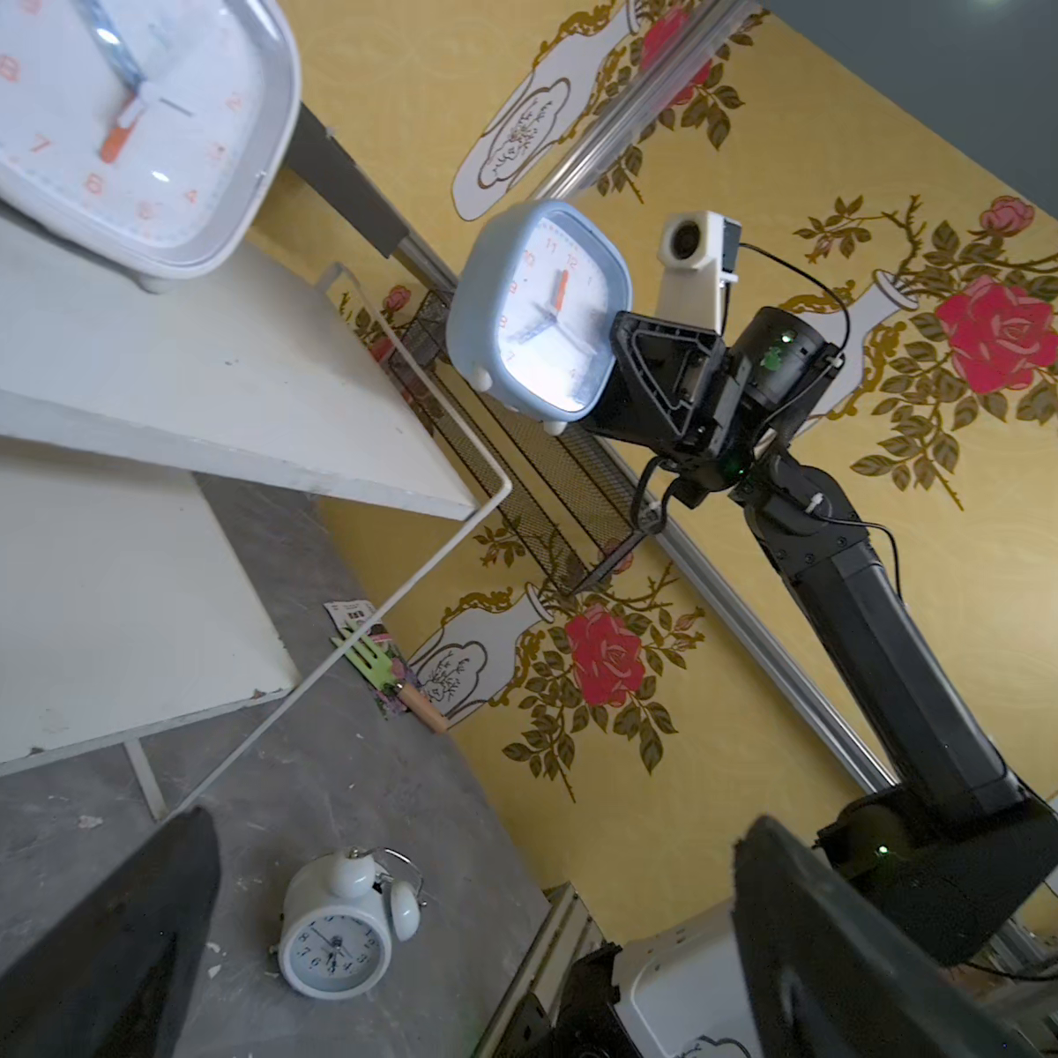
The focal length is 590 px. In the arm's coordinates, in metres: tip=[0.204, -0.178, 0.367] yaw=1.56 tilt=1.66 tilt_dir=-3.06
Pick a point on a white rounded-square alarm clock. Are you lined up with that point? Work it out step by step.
White rounded-square alarm clock: pixel (127, 130)
Going straight down, the gripper lands: below the image
Offset right in the image ≈ -0.156 m
Offset up in the image ≈ 0.128 m
Image right, in the arm's axes = (cos(yaw), sin(yaw)) = (cos(1.56), sin(1.56)) = (0.011, 1.000)
Image up, in the arm's axes = (-sin(yaw), cos(yaw)) = (-1.000, 0.011)
Move = offset right × image right + offset up × image up = -0.156 × (0.011, 1.000) + 0.128 × (-1.000, 0.011) = (-0.130, -0.155) m
New position = tip + move = (0.204, -0.178) + (-0.130, -0.155) = (0.074, -0.333) m
Length of the move = √((-0.130)² + (-0.155)²) = 0.202 m
Lined up (within 0.02 m)? 0.202 ≥ 0.02, so no
